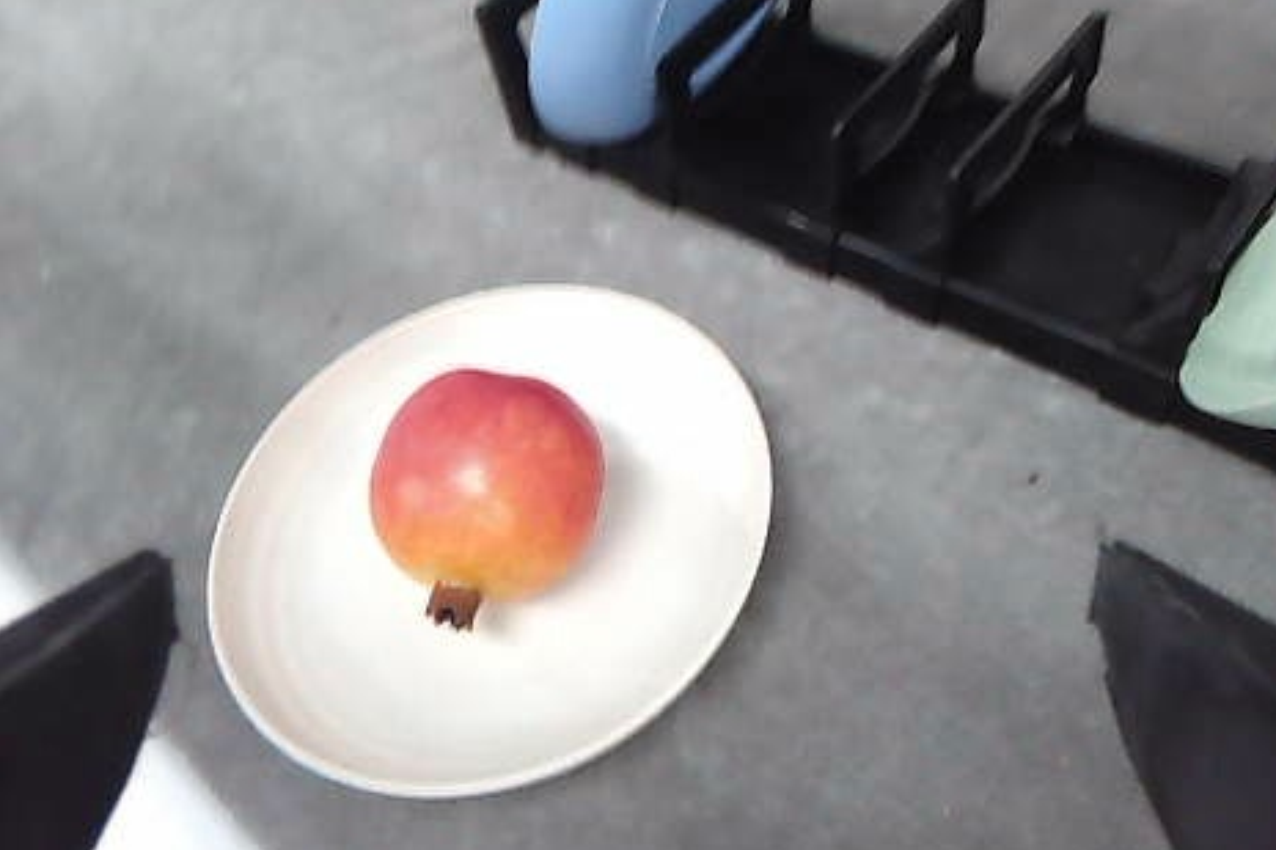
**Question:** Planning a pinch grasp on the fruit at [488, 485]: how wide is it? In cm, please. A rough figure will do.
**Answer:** Somewhere near 8 centimetres.

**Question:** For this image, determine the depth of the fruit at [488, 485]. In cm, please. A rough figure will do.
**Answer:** 39 centimetres.

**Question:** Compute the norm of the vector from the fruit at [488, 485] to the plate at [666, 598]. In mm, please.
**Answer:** Around 78 millimetres.

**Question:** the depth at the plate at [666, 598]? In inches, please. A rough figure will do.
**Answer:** About 17 inches from the camera.

